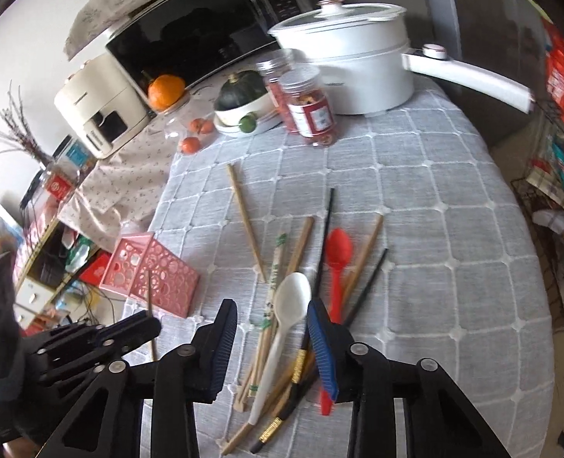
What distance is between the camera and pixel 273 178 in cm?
34.5

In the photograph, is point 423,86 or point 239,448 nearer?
point 239,448

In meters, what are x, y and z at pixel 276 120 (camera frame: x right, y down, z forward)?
(-0.009, -0.197, 0.398)

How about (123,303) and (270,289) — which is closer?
(270,289)

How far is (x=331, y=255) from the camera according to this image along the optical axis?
0.24m

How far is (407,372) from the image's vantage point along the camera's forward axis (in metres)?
0.07

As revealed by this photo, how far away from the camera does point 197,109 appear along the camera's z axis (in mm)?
443

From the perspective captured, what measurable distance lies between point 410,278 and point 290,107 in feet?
0.86

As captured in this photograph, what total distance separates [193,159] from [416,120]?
43.4 centimetres

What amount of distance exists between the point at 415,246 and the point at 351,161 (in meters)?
0.15

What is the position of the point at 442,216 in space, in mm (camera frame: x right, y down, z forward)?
(177, -17, 219)

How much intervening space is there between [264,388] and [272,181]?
10.46 inches

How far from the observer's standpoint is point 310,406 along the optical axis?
16.8 centimetres

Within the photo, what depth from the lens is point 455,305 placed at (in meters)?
0.17

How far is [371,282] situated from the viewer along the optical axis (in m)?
0.21

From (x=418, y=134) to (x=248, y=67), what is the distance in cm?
45.5

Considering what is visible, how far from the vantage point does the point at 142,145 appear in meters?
0.56

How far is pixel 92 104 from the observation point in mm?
413

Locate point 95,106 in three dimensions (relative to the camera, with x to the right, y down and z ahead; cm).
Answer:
(-48.8, -33.9, 42.3)

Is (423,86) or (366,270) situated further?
(423,86)

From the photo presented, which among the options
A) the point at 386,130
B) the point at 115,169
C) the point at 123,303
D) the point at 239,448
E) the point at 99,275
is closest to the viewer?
the point at 239,448

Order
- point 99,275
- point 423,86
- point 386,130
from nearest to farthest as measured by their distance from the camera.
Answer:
point 386,130
point 423,86
point 99,275

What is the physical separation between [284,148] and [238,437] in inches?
15.63
